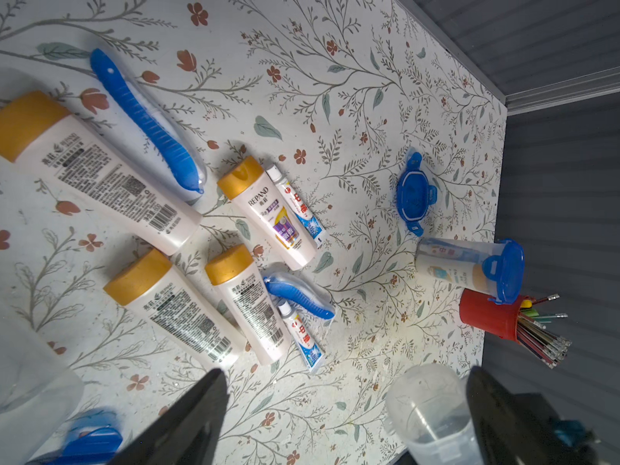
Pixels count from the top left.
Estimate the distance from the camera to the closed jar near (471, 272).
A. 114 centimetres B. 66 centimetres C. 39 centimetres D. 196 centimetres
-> C.
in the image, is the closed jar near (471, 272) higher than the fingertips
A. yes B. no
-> A.
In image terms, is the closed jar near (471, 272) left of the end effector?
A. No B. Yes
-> A.
